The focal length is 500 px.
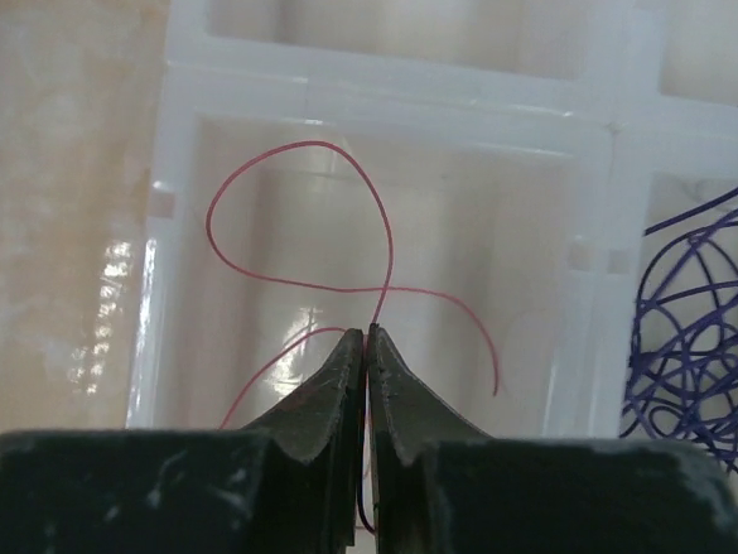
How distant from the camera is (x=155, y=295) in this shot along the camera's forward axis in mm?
128

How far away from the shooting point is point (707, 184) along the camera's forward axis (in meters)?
0.128

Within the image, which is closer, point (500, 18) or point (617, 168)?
point (617, 168)

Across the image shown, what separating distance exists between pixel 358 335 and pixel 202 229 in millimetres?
53

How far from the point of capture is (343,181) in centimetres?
20.1

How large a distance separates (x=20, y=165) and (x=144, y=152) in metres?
0.052

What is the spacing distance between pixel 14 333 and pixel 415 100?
192mm

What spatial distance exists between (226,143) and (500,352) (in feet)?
0.432

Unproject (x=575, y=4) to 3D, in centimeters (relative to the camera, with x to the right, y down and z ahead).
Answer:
(5.8, -7.7, 13.6)

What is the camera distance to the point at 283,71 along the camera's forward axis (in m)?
0.126

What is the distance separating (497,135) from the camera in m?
0.128

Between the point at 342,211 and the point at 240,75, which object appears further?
the point at 342,211

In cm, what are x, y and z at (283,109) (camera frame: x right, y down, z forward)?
(-2.2, -4.3, 12.7)

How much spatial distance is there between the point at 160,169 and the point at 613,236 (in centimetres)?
11.9

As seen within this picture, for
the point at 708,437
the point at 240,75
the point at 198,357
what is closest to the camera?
the point at 240,75

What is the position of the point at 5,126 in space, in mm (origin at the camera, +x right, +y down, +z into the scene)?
(-150, -62, 204)

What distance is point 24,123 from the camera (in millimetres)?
204

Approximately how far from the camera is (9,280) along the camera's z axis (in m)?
0.206

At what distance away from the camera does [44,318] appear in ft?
0.679

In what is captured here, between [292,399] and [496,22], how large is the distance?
18.1cm

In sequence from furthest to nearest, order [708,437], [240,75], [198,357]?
1. [708,437]
2. [198,357]
3. [240,75]

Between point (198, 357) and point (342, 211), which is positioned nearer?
point (198, 357)

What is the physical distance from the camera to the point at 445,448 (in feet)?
0.110
